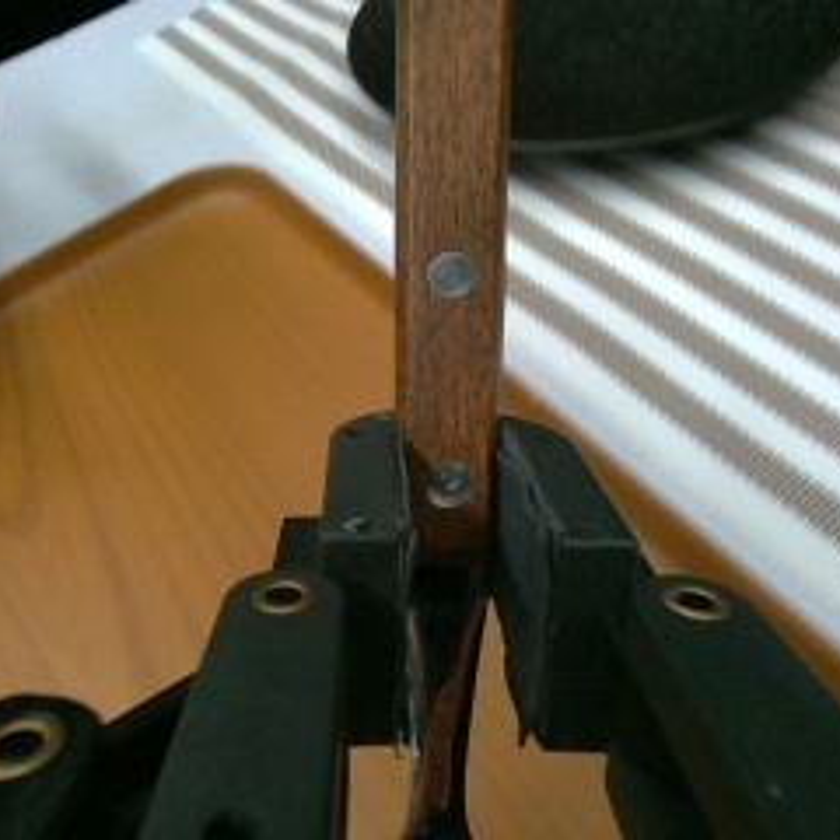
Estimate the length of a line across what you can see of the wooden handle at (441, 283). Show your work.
Physical size ≈ 1.1 cm
Edges: (400, 283), (502, 283)
Size in pixels = 502 − 400 = 102 px
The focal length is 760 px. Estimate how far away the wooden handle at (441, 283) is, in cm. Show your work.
Distance from the camera = focal length × physical size / size in pixels = 760 × 1.1 / 102 = 8.2 cm
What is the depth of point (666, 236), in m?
0.265
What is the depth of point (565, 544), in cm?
6.9
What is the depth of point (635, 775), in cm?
6.8
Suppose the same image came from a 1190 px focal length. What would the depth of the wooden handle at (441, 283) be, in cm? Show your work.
Distance from the camera = focal length × physical size / size in pixels = 1190 × 1.1 / 102 = 12.8 cm
